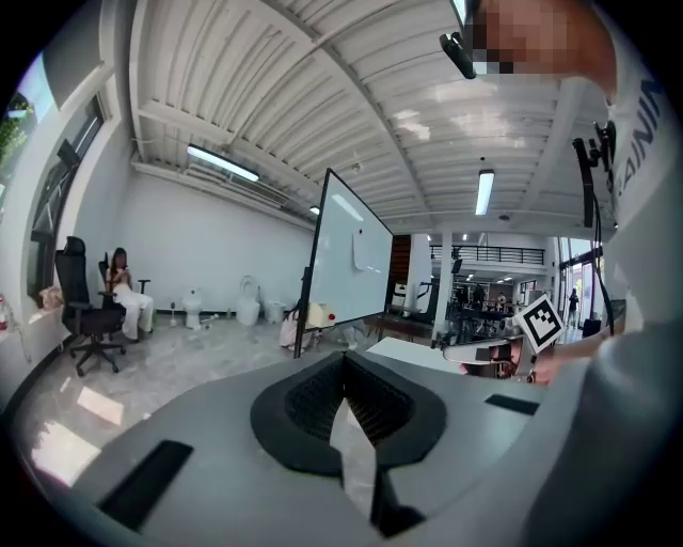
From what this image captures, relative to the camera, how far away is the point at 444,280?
345.1 centimetres

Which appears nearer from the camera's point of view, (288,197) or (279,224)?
(288,197)

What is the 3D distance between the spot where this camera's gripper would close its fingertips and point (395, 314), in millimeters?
4766

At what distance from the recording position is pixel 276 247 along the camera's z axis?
3.889 m

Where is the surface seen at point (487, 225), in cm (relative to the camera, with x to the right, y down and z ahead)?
(333.9, -110.4, 286.8)

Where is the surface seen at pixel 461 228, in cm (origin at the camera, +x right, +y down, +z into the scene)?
(285.8, -109.6, 324.2)

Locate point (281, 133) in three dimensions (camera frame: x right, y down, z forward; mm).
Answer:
(-794, -1869, 1657)

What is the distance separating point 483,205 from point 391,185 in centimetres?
160.6

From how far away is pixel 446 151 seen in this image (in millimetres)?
1551

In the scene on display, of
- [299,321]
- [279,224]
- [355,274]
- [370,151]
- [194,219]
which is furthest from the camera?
[279,224]

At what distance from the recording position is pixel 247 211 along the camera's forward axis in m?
3.259

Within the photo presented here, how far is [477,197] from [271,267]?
4.347 metres

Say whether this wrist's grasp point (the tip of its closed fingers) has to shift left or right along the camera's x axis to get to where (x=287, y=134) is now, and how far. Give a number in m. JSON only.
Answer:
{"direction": "left", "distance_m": 0.719}

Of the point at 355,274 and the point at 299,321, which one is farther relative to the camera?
the point at 355,274

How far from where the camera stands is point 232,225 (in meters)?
3.028

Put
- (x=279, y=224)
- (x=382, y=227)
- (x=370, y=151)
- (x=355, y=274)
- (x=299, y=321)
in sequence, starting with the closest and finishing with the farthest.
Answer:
(x=299, y=321) → (x=355, y=274) → (x=382, y=227) → (x=370, y=151) → (x=279, y=224)

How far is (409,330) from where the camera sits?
12.385 feet

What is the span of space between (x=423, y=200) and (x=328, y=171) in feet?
8.380

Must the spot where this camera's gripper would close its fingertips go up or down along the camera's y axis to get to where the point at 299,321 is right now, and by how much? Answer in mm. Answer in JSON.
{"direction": "down", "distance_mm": 180}

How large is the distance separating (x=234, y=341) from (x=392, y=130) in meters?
3.495

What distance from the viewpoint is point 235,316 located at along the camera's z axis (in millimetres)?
3101

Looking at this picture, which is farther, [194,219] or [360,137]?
[194,219]

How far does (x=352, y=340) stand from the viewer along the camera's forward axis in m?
2.578

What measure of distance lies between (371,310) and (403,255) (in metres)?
4.138

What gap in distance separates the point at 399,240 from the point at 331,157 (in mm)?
3624

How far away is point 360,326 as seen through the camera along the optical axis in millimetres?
2711

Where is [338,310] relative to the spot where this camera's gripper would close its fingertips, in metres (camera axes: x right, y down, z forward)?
(-0.023, 0.177, 0.897)
